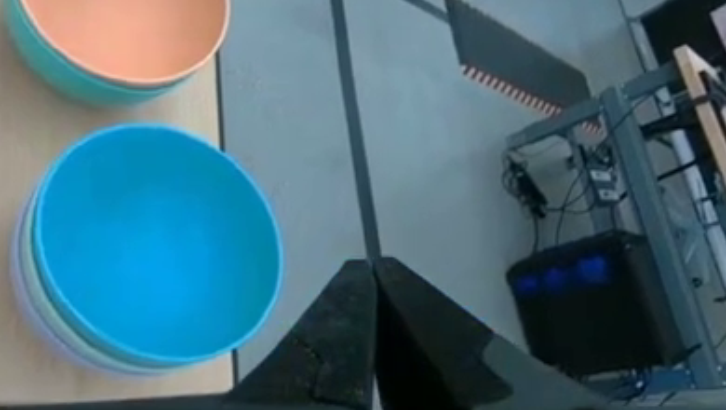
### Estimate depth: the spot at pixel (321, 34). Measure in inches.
approximately 83.7in

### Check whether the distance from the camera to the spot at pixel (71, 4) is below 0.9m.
yep

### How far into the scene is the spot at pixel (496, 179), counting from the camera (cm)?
approximately 264.0cm

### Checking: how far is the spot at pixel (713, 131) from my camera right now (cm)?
approximately 226.7cm

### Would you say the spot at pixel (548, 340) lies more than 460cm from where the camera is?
nope

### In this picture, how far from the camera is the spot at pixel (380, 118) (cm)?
approximately 220.4cm

